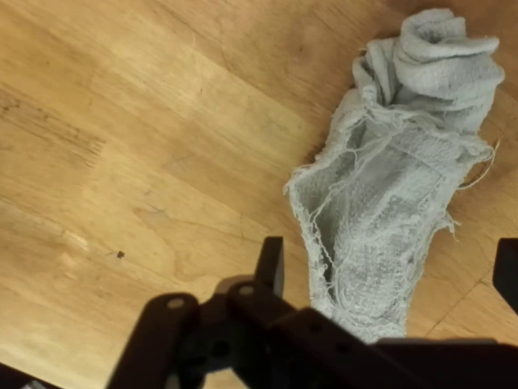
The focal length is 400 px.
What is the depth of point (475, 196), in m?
0.257
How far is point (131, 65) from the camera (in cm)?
22.8
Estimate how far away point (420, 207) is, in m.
0.210
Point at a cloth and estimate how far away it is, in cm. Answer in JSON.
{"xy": [370, 195], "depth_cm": 20.8}
